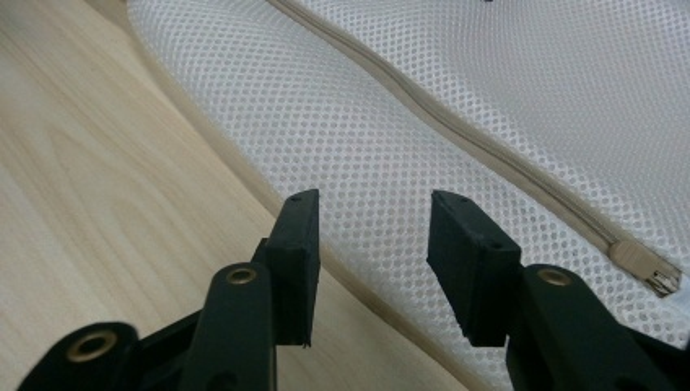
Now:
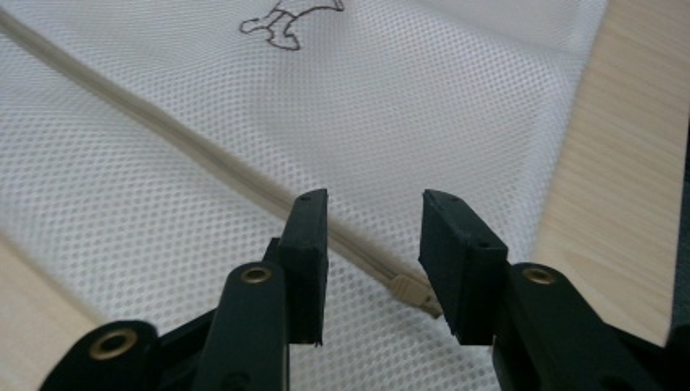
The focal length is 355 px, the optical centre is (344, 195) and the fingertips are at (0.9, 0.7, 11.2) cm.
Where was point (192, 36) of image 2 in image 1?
out of view
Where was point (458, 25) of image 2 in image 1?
out of view
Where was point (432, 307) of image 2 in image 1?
[658, 284]
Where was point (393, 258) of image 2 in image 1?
[611, 222]
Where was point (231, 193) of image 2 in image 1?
[424, 126]
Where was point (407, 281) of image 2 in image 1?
[635, 248]
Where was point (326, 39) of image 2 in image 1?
out of view
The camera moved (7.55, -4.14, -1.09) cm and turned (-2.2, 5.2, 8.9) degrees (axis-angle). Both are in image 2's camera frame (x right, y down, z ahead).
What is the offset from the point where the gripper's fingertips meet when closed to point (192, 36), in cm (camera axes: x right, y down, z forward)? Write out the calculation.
In image 1: out of view, so can't triangulate
Depth by eye ≈ 21.7 cm
Right of the camera = (x - centre x) · depth / focal length = (192 - 344) · 21.7 / 355 = -9.3 cm
Down from the camera = (y - centre y) · depth / focal length = (36 - 195) · 21.7 / 355 = -9.7 cm
Offset = (right, down, depth) - fingertips = (-9.3, -9.7, 21.7) - (0.9, 0.7, 11.2) = (-10.2, -10.4, 10.5) cm
Would closing now pinch that exact spot? no
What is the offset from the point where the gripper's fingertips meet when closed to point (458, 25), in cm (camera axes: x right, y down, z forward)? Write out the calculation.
In image 1: out of view, so can't triangulate
Depth by eye ≈ 26.1 cm
Right of the camera = (x - centre x) · depth / focal length = (458 - 344) · 26.1 / 355 = 8.4 cm
Down from the camera = (y - centre y) · depth / focal length = (25 - 195) · 26.1 / 355 = -12.5 cm
Offset = (right, down, depth) - fingertips = (8.4, -12.5, 26.1) - (0.9, 0.7, 11.2) = (7.5, -13.2, 14.9) cm
Would closing now pinch that exact spot? no
